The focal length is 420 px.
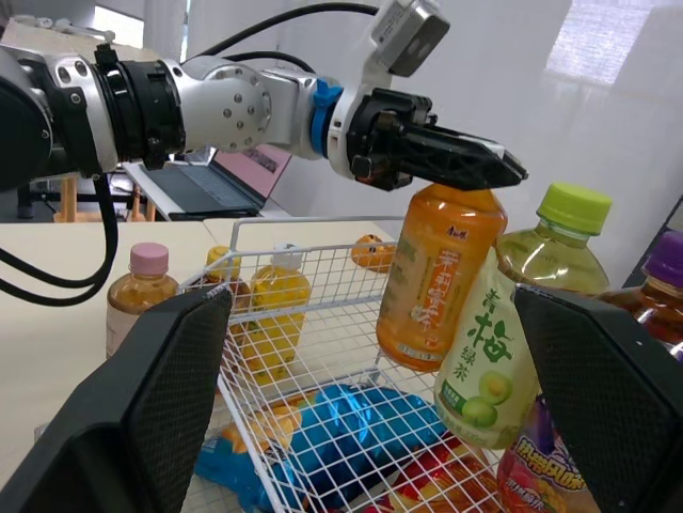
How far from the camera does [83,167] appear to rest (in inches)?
9.52

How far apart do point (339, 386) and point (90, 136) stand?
0.256 m

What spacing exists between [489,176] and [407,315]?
109 mm

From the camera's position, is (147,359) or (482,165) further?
(482,165)

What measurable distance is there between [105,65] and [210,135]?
7.0 cm

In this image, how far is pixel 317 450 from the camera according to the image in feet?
0.988

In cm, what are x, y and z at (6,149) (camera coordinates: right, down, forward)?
(-16.4, -5.5, 20.1)

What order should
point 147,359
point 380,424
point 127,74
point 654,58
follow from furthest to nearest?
point 654,58 > point 380,424 > point 127,74 > point 147,359

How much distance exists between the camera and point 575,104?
2.343ft

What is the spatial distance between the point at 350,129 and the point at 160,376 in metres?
0.243

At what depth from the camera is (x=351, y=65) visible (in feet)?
0.913

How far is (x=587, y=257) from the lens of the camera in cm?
21.7

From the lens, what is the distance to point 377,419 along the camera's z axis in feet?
1.120

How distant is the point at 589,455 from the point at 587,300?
2.9 cm

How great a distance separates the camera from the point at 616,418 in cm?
6.8

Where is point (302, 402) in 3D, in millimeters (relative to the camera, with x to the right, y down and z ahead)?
(-35, 117, 350)

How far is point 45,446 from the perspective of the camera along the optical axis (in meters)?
0.056

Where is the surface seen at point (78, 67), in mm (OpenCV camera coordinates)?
(-147, -107, 228)

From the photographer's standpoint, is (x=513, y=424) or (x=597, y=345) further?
(x=513, y=424)

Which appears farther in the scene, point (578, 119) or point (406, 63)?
point (578, 119)

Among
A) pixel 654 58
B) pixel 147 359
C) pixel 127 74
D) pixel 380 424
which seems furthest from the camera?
pixel 654 58

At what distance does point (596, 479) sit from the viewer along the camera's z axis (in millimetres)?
73

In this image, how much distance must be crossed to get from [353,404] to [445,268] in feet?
0.459
